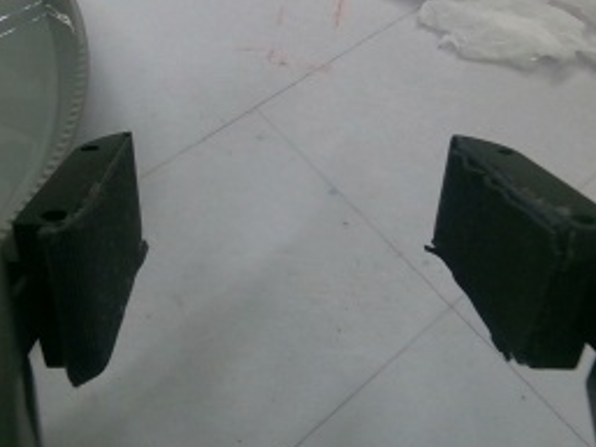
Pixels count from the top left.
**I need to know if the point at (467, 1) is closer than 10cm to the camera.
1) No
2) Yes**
1) No

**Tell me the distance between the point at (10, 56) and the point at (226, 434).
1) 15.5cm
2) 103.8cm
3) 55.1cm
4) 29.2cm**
1) 15.5cm

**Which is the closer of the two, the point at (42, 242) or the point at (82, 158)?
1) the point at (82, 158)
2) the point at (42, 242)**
2) the point at (42, 242)

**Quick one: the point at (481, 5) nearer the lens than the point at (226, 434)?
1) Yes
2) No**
2) No

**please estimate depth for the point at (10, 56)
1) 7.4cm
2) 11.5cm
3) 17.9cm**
3) 17.9cm

